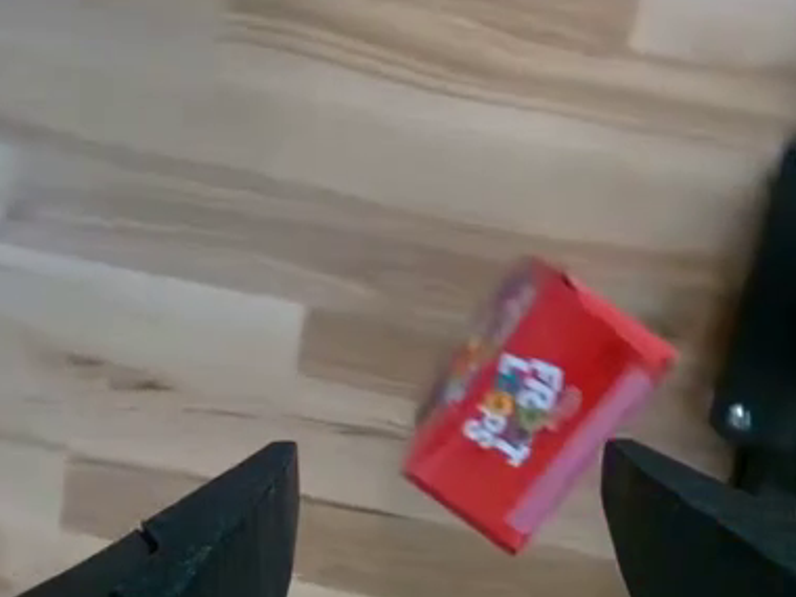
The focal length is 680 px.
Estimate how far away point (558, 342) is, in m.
0.18
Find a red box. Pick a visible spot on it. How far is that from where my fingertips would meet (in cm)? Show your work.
Where the fingertips would meet: pixel (461, 466), depth: about 10.9 cm
Red box: pixel (556, 369), depth: about 17.9 cm
Ahead = object depth - fingertip depth = 17.9 - 10.9 = 7.0 cm
Right of the fingertips: about 3.2 cm
Down from the fingertips: about -1.3 cm
Distance = sqrt(ahead^2 + right^2 + down^2) = sqrt(7.0^2 + 3.2^2 + (-1.3)^2) = 7.8 cm
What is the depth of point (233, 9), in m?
0.29
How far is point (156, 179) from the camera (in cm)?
30.4
